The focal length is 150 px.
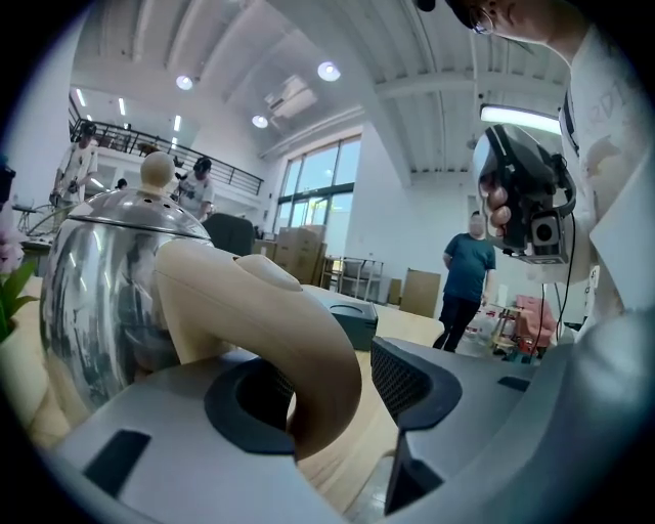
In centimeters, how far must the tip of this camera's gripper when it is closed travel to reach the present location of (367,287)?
258.7

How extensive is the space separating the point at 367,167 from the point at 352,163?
856mm

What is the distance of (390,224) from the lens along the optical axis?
3055 mm

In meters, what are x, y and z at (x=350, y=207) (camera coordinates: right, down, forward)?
(0.516, -1.440, 3.918)

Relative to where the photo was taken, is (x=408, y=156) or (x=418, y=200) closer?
(x=408, y=156)

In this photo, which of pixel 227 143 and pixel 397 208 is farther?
pixel 227 143

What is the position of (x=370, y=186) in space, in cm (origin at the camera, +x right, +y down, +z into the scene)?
(92.4, -173.5, 330.1)

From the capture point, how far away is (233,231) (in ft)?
3.14

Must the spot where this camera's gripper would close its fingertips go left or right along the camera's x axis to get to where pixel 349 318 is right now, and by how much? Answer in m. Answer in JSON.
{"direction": "right", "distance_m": 0.033}

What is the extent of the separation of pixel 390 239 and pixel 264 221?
496.6 cm

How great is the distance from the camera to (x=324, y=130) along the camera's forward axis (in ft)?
13.14

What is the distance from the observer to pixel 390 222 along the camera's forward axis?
3.06m

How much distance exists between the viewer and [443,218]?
8.087 feet

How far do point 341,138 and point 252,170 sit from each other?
3.59 meters

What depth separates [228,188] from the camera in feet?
15.55

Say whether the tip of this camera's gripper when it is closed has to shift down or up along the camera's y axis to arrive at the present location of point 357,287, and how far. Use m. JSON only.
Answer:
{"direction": "down", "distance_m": 0.374}

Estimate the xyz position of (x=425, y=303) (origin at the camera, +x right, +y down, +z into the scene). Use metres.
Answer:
(1.712, 0.758, 2.508)

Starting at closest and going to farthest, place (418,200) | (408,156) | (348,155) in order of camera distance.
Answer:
(408,156)
(418,200)
(348,155)

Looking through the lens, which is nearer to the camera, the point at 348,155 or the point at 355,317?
the point at 355,317

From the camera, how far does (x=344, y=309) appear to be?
372 millimetres

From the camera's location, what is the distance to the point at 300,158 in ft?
16.89

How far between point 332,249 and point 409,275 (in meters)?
2.15

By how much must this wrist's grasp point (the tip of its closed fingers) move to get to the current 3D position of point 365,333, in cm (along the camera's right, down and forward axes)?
(6.9, 10.5, 21.0)

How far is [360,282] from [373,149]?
321.9cm

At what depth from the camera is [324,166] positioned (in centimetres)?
449.6

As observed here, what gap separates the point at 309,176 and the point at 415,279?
14.928 feet

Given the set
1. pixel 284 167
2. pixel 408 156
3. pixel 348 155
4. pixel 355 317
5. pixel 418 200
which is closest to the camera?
pixel 355 317
